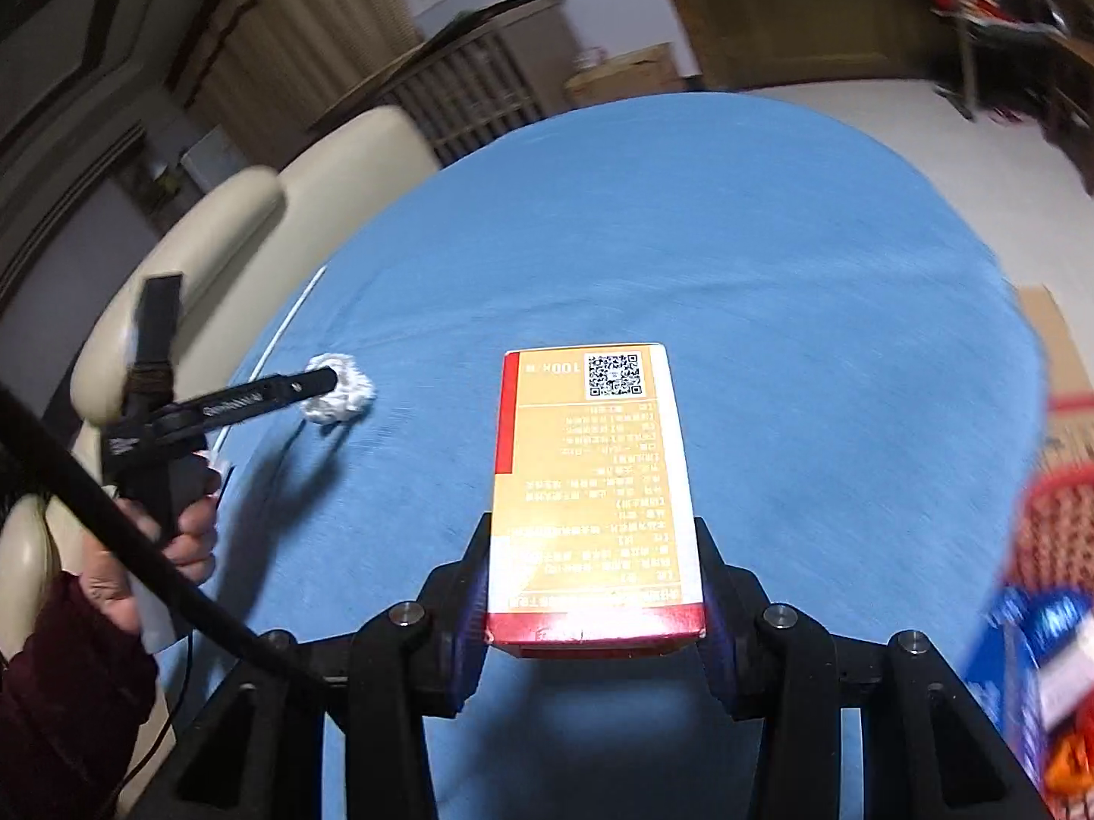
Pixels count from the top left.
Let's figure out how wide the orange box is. 4.7 centimetres
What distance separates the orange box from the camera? 10.9 centimetres
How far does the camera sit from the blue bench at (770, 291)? 19.8 centimetres
